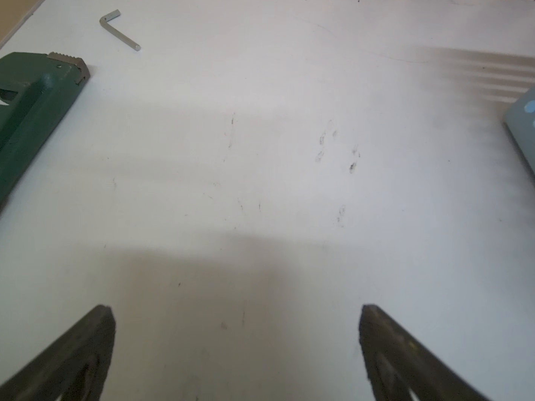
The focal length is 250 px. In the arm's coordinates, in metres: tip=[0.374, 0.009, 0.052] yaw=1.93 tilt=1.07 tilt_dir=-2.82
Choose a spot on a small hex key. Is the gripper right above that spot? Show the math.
Small hex key: pixel (119, 31)
Where the gripper would land: (232, 328)
Error right in the image ≈ -0.117 m
Error up in the image ≈ 0.246 m
Image right, in the arm's axes = (cos(yaw), sin(yaw)) = (cos(1.93), sin(1.93)) = (-0.352, 0.936)
Image up, in the arm's axes = (-sin(yaw), cos(yaw)) = (-0.936, -0.352)
Move = error right × image right + error up × image up = -0.117 × (-0.352, 0.936) + 0.246 × (-0.936, -0.352) = (-0.189, -0.196) m
Goal = tip + move = (0.374, 0.009) + (-0.189, -0.196) = (0.185, -0.187) m
Length of the move = √((-0.189)² + (-0.196)²) = 0.272 m
Lined up (within 0.02 m)? 0.272 ≥ 0.02, so no
